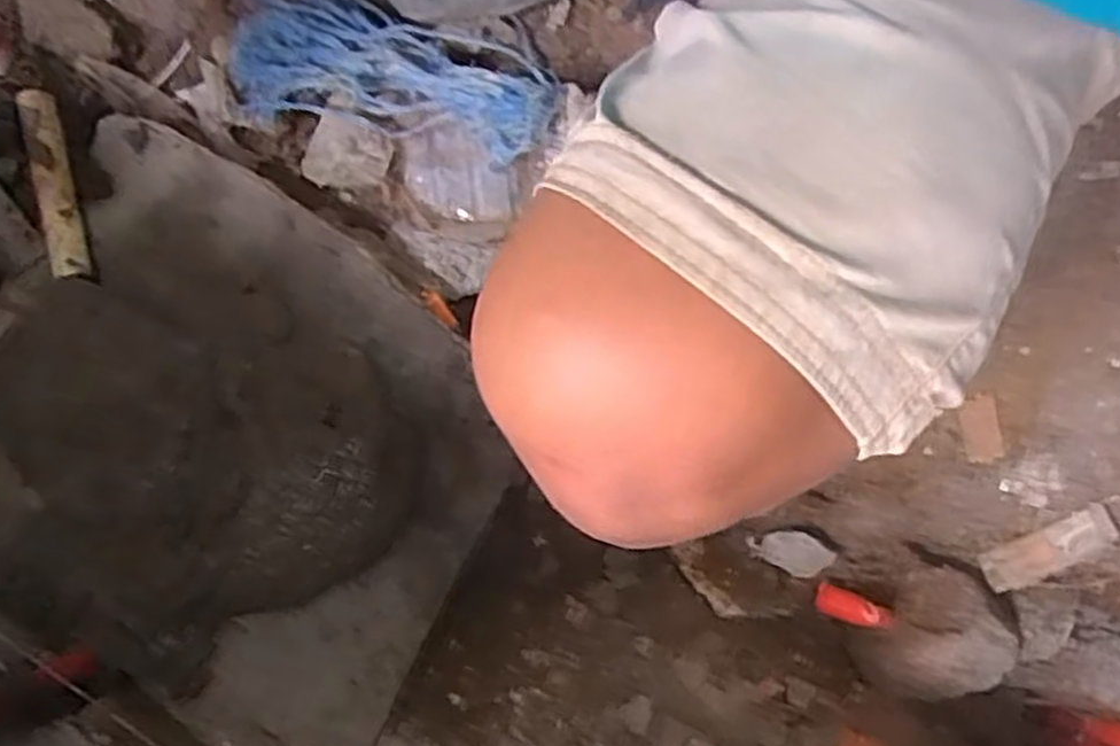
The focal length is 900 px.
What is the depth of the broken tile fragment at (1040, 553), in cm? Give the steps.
Edges: (985, 580), (1115, 522)
Real size ≈ 10.3 cm
Size in pixels = sqrt((1115 - 985)^2 + (580 - 522)^2) = 142 px
Depth = focal length * real size / size in pixels = 900 * 10.3 / 142 = 65.3 cm
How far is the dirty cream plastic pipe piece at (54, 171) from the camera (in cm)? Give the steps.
Edges: (32, 88), (74, 278)
Real size ≈ 14.1 cm
Size in pixels = sqrt((74 - 32)^2 + (278 - 88)^2) = 195 px
Depth = focal length * real size / size in pixels = 900 * 14.1 / 195 = 65.1 cm
